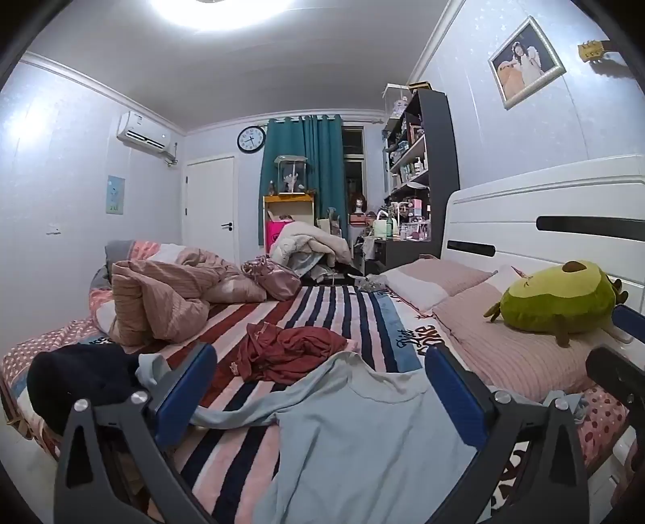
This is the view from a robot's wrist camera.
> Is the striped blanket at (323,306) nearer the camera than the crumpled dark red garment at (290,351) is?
No
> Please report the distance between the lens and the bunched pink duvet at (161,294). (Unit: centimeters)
It's 64.2 centimeters away.
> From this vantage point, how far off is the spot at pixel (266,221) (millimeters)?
It's roughly 3059 millimeters from the lens.
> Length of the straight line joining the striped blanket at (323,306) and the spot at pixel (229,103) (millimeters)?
Estimated: 3020 millimeters.
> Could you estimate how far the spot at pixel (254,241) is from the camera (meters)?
About 3.274 meters from the camera.
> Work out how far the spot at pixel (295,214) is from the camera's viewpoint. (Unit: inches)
Looks like 120.1 inches.
